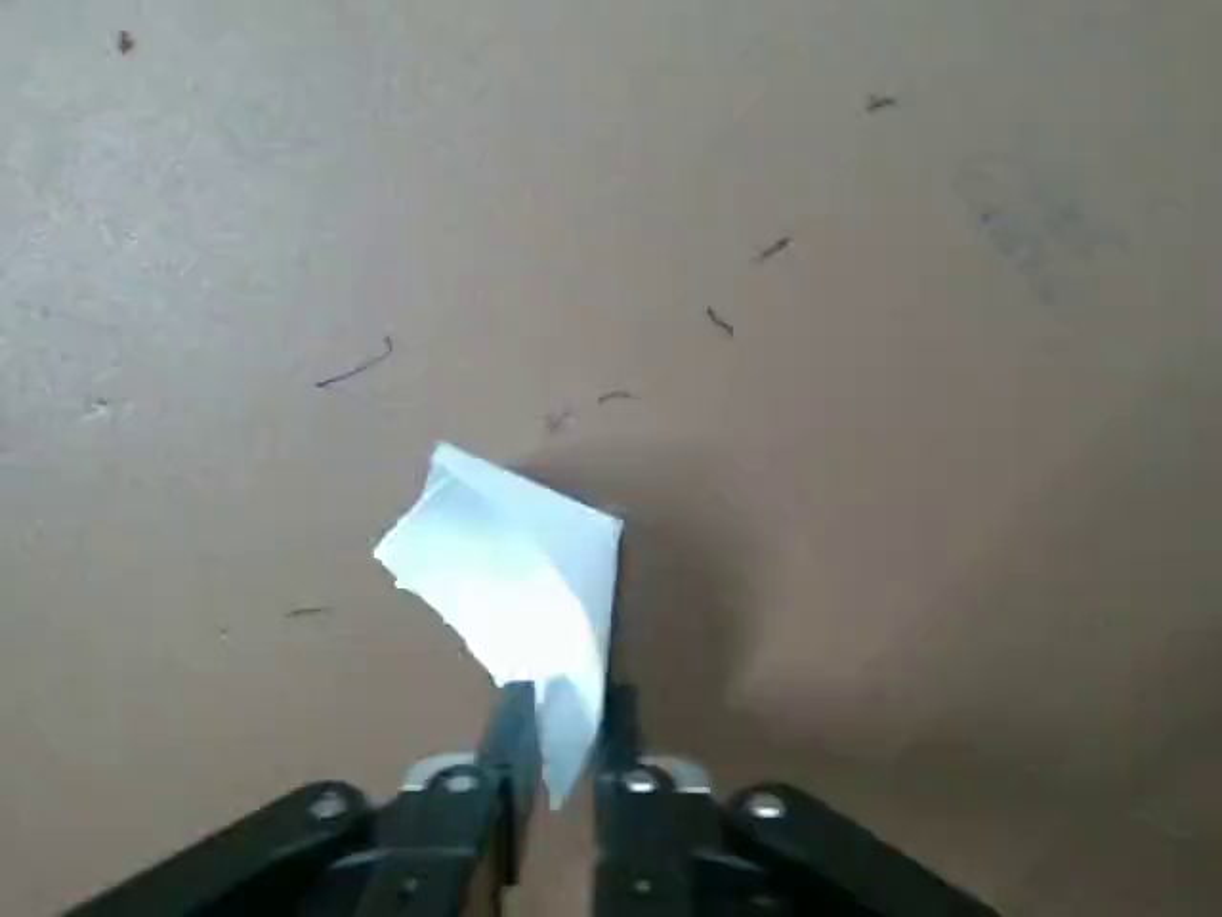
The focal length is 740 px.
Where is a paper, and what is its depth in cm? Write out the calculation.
Pixel: (510, 558)
Edge pixels: (435, 451), (604, 689)
Apparent size = sqrt((604 - 435)**2 + (689 - 451)**2) = 292 px
Physical size ~ 6.3 cm
Depth = focal length * physical size / apparent size = 740 * 6.3 / 292 = 16.0 cm
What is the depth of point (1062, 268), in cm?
15.5
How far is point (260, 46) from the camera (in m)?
0.160
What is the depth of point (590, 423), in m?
0.165
